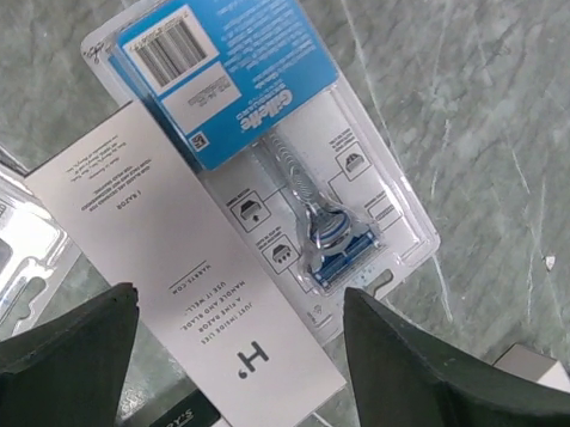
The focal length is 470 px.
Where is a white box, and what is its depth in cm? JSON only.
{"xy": [122, 190], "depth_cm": 19.1}
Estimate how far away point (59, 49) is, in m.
0.210
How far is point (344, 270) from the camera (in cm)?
25.2
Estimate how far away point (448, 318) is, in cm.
28.7
